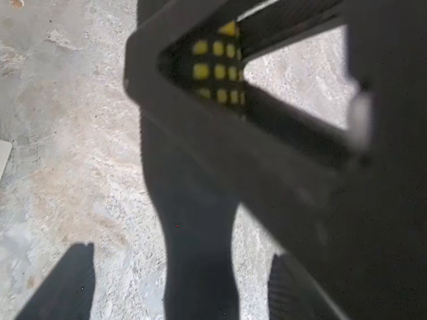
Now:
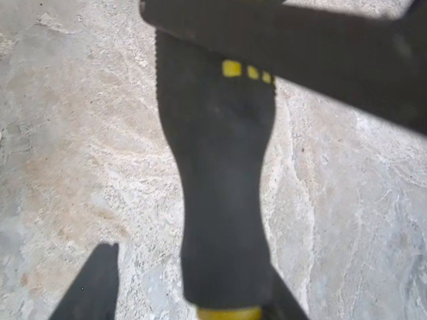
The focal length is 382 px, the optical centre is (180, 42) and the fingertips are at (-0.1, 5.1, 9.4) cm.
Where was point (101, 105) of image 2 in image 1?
[104, 119]
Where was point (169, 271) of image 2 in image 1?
[164, 278]
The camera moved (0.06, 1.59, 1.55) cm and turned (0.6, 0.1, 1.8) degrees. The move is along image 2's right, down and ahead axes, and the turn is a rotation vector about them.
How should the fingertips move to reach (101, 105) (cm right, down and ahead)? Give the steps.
In image 1: (104, 119)
Lens distortion: small, but non-square pixels can throw off triangulation
Depth ≈ 24.8 cm
Right of the camera ≈ -5.2 cm
Down from the camera ≈ 3.8 cm
Offset = (right, down, depth) − fingertips = (-5.2, 3.8, 24.8) − (-0.1, 5.1, 9.4) = (-5.1, -1.3, 15.4) cm
Between the fingers? no
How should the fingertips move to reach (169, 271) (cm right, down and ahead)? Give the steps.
In image 1: (164, 278)
Lens distortion: small, but non-square pixels can throw off triangulation
Depth ≈ 22.2 cm
Right of the camera ≈ -0.6 cm
Down from the camera ≈ 12.4 cm
Offset = (right, down, depth) − fingertips = (-0.6, 12.4, 22.2) − (-0.1, 5.1, 9.4) = (-0.5, 7.3, 12.8) cm
Between the fingers? no
